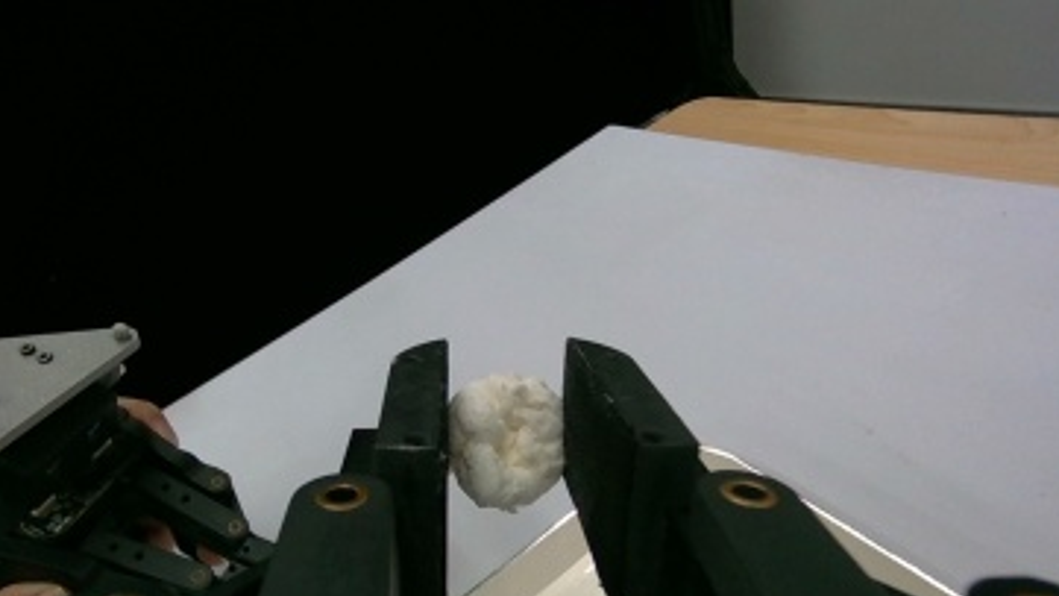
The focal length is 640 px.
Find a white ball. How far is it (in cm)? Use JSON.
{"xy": [506, 441], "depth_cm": 9.2}
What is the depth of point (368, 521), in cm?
6.6
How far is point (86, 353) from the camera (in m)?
0.21
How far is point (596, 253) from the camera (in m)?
0.43
